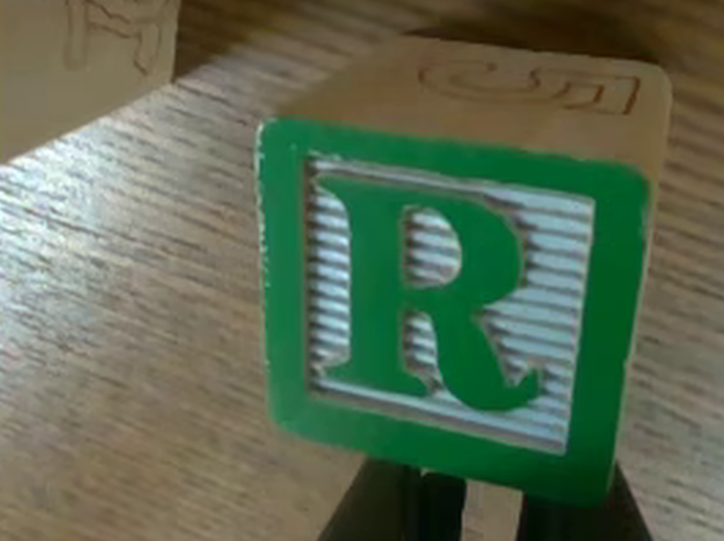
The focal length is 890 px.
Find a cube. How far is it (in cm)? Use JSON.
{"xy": [460, 165], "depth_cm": 6.7}
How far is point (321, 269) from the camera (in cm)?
7.4
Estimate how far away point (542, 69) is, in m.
0.084
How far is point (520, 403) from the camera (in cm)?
7.2
